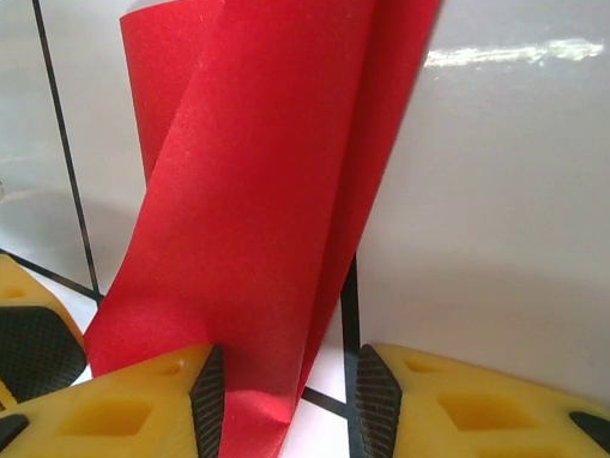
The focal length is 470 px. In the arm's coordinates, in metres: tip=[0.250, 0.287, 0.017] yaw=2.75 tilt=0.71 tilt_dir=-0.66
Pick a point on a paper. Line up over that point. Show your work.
Paper: at (261, 174)
Spot straight below the gripper: (295, 365)
Error right in the picture ≈ 0.003 m
Error up in the picture ≈ 0.042 m
Picture right, in the arm's axes = (cos(yaw), sin(yaw)) = (cos(2.75), sin(2.75)) = (-0.924, 0.382)
Picture up, in the arm's axes = (-sin(yaw), cos(yaw)) = (-0.382, -0.924)
Move = error right × picture right + error up × picture up = 0.003 × (-0.924, 0.382) + 0.042 × (-0.382, -0.924) = (-0.019, -0.038) m
New position = tip + move = (0.250, 0.287) + (-0.019, -0.038) = (0.231, 0.249) m
Distance to move = √((-0.019)² + (-0.038)²) = 0.042 m
Lined up before moving (within 0.02 m)? 0.042 ≥ 0.02, so no
